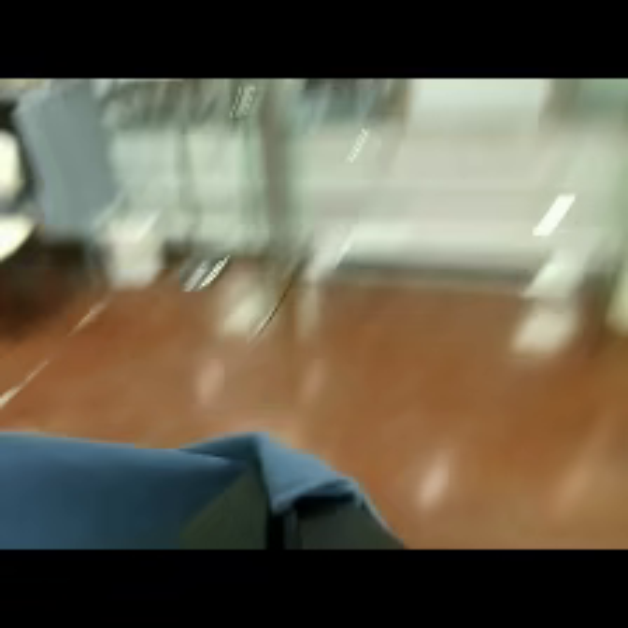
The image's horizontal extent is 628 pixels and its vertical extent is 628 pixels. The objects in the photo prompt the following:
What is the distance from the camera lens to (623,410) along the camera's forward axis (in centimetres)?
107.7
